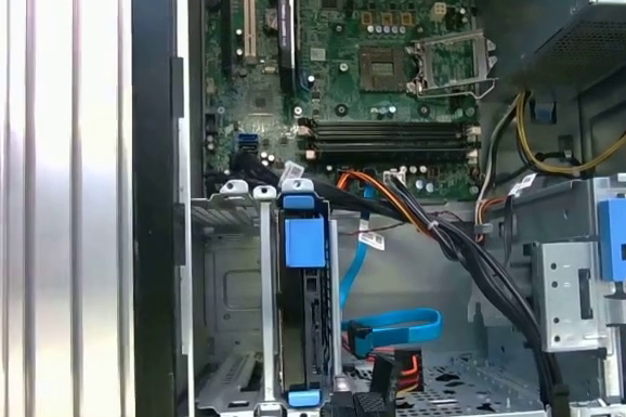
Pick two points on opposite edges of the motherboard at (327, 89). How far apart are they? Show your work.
True span ≈ 24.4 cm
Opposite edges: (205, 89), (486, 91)
Span in pixels = √((486 − 205)² + (91 − 89)²) = 281 px
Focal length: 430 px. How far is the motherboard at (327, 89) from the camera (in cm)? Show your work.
Depth = focal length × true span / span in pixels = 430 × 24.4 / 281 = 37.3 cm
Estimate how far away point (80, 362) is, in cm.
37.0
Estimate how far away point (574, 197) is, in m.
0.26
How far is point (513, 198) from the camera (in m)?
0.32
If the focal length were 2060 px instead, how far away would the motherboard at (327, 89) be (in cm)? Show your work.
Depth = focal length × true span / span in pixels = 2060 × 24.4 / 281 = 178.9 cm
